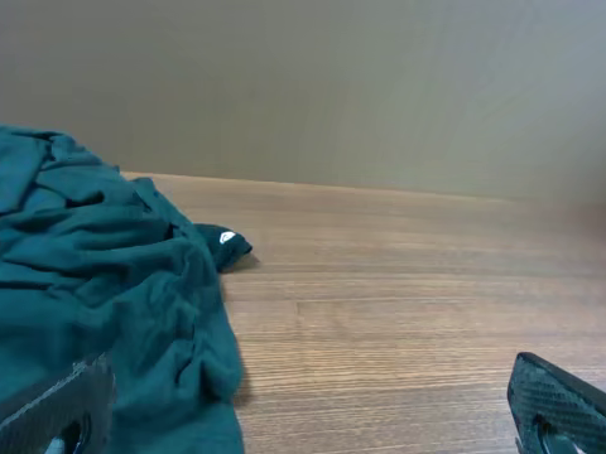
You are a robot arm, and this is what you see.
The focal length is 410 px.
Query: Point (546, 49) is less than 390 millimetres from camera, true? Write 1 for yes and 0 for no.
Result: 0
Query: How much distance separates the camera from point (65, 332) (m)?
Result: Approximately 0.265 metres
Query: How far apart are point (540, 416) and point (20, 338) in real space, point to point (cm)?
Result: Approximately 29.2 centimetres
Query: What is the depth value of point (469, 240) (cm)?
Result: Approximately 55.1 centimetres
